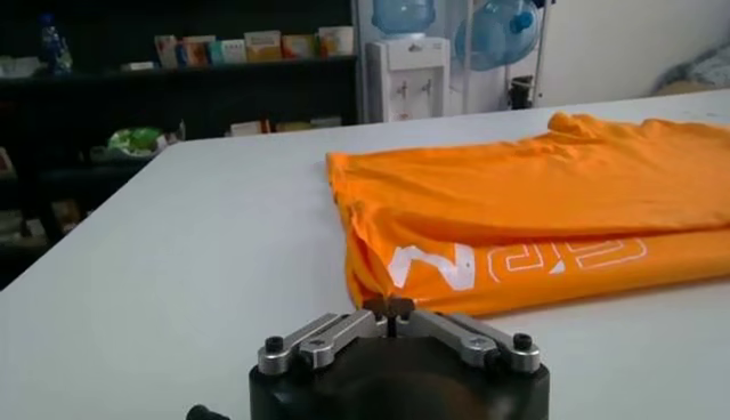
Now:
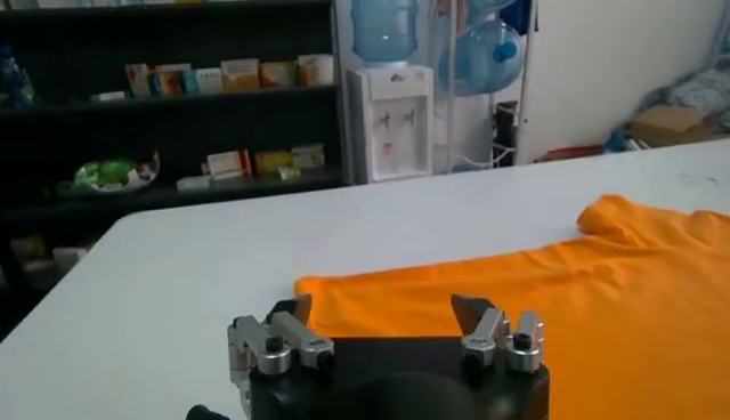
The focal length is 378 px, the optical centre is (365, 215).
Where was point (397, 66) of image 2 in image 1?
[415, 37]
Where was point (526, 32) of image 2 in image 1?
[543, 5]
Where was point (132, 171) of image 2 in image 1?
[161, 137]
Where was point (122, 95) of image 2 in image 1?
[151, 65]
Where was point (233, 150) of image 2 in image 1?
[255, 120]
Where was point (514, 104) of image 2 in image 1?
[530, 78]
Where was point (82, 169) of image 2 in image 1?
[115, 135]
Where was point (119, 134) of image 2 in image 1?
[147, 103]
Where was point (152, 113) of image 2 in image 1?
[179, 83]
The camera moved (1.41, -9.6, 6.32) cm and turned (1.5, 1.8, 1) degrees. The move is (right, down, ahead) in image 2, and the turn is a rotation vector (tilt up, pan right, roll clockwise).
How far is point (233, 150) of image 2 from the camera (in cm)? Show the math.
Same point in image 1: (255, 120)
Lens distortion: small
Without the rotation = (255, 120) rotated by (-1.5, -1.8, -1) degrees = (241, 132)
Shift in y = 132 - 150 = -18 px
Pixels from centre = 132 - 215 = -83 px
Depth = (focal length * move down - pixels from centre * move ahead) / shift = (378 * (-9.6) - (-83) * 6.32) / (-18) = (-3628.8 - (-524.56)) / (-18) = -3104.24 / (-18) = 172.5 cm
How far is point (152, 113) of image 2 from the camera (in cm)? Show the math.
Same point in image 1: (179, 83)
Lens distortion: small
Without the rotation = (179, 83) rotated by (-1.5, -1.8, -1) degrees = (163, 95)
Shift in y = 95 - 113 = -18 px
Pixels from centre = 95 - 215 = -120 px
Depth = (focal length * move down - pixels from centre * move ahead) / shift = (378 * (-9.6) - (-120) * 6.32) / (-18) = (-3628.8 - (-758.4)) / (-18) = -2870.4 / (-18) = 159.5 cm
